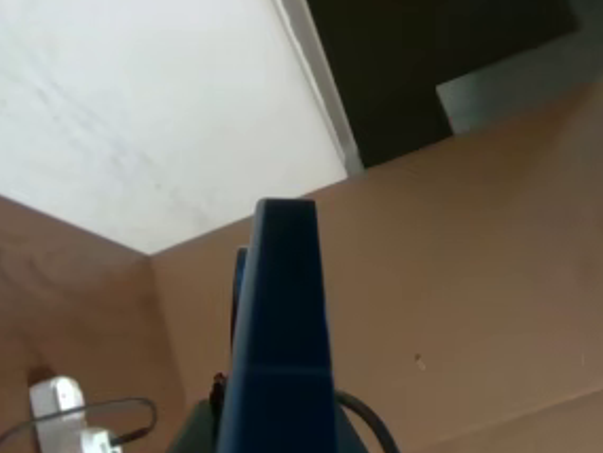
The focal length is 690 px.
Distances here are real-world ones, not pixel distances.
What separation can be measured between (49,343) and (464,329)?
0.57 meters

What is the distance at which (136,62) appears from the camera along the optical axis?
1.917 ft

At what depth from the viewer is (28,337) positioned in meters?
0.70

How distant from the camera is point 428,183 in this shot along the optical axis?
1049 mm

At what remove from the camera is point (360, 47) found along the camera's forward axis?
0.77m

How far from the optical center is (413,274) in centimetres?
103.1

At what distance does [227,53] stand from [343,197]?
48.6cm

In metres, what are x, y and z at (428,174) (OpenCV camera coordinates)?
(0.191, -0.080, 1.051)

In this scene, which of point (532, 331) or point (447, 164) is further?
point (447, 164)

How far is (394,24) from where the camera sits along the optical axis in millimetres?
757

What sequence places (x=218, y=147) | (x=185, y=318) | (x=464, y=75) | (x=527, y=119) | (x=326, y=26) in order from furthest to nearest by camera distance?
(x=185, y=318), (x=527, y=119), (x=464, y=75), (x=218, y=147), (x=326, y=26)

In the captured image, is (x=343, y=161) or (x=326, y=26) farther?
(x=343, y=161)

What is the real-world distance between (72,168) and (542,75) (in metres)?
0.70

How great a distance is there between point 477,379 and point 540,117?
1.288 feet

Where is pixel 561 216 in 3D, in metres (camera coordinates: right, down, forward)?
(0.367, -0.015, 0.989)

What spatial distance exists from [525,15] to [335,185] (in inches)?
14.96

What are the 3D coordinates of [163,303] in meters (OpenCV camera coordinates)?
(-0.226, 0.125, 1.124)

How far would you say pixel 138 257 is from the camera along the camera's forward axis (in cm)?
110.1

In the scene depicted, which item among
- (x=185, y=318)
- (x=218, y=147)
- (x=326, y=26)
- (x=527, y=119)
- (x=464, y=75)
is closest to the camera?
(x=326, y=26)

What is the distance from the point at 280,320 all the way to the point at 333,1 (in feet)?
2.08

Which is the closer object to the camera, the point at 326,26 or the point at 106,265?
the point at 326,26

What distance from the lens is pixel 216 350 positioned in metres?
1.09

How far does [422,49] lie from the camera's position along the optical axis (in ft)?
2.73
